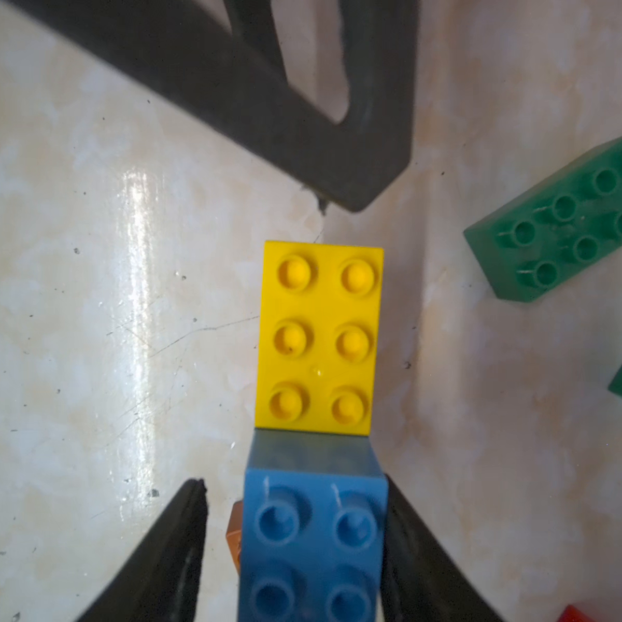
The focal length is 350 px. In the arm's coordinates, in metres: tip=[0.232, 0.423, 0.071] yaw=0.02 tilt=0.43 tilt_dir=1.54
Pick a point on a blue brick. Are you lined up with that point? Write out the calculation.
Blue brick: pixel (312, 543)
Where the gripper would land: (290, 501)
Error right in the picture ≈ 0.005 m
Error up in the picture ≈ 0.003 m
Picture right, in the arm's axes = (cos(yaw), sin(yaw)) = (cos(0.02), sin(0.02)) = (1.000, 0.020)
Picture up, in the arm's axes = (-sin(yaw), cos(yaw)) = (-0.020, 1.000)
Move = error right * picture right + error up * picture up = 0.005 * (1.000, 0.020) + 0.003 * (-0.020, 1.000) = (0.005, 0.003) m
New position = tip + move = (0.232, 0.423) + (0.005, 0.003) = (0.237, 0.426) m
Length of the move = sqrt(0.005^2 + 0.003^2) = 0.006 m
Lined up (within 0.02 m)? 0.006 < 0.02, so yes
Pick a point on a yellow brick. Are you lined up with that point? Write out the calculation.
Yellow brick: pixel (319, 333)
Where the gripper would land: (290, 501)
Error right in the picture ≈ 0.008 m
Error up in the picture ≈ 0.043 m
Picture right, in the arm's axes = (cos(yaw), sin(yaw)) = (cos(0.02), sin(0.02)) = (1.000, 0.020)
Picture up, in the arm's axes = (-sin(yaw), cos(yaw)) = (-0.020, 1.000)
Move = error right * picture right + error up * picture up = 0.008 * (1.000, 0.020) + 0.043 * (-0.020, 1.000) = (0.007, 0.043) m
New position = tip + move = (0.232, 0.423) + (0.007, 0.043) = (0.239, 0.466) m
Length of the move = sqrt(0.007^2 + 0.043^2) = 0.044 m
Lined up (within 0.02 m)? 0.044 >= 0.02, so no
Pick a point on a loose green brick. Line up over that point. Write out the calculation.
Loose green brick: pixel (571, 216)
Where the gripper would land: (290, 501)
Error right in the picture ≈ 0.101 m
Error up in the picture ≈ 0.079 m
Picture right, in the arm's axes = (cos(yaw), sin(yaw)) = (cos(0.02), sin(0.02)) = (1.000, 0.020)
Picture up, in the arm's axes = (-sin(yaw), cos(yaw)) = (-0.020, 1.000)
Move = error right * picture right + error up * picture up = 0.101 * (1.000, 0.020) + 0.079 * (-0.020, 1.000) = (0.099, 0.081) m
New position = tip + move = (0.232, 0.423) + (0.099, 0.081) = (0.331, 0.504) m
Length of the move = sqrt(0.099^2 + 0.081^2) = 0.128 m
Already lined up (within 0.02 m)? 0.128 >= 0.02, so no
